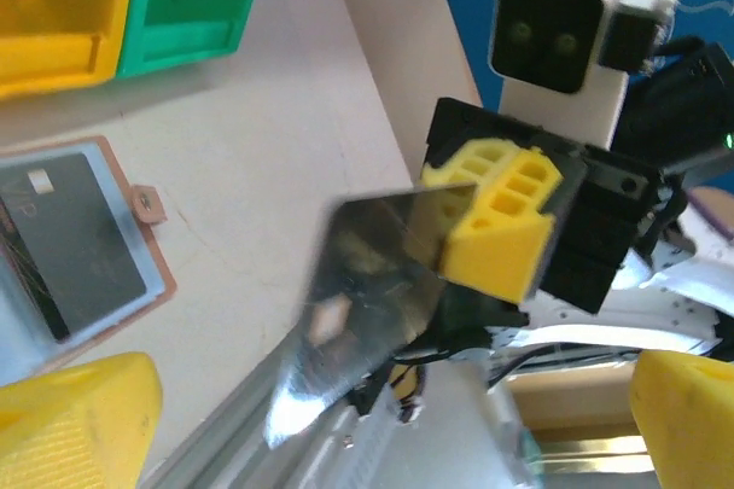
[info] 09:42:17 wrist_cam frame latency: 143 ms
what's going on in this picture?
a robot arm with yellow gripper fingers is holding a shiny dark card above a pale work surface, with an open card wallet and yellow and green bins nearby.
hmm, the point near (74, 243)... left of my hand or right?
Confirmed: left.
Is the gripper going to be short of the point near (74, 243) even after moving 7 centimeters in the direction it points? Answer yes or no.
Yes.
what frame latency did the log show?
143 ms
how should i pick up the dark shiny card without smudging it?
hold it by the edges
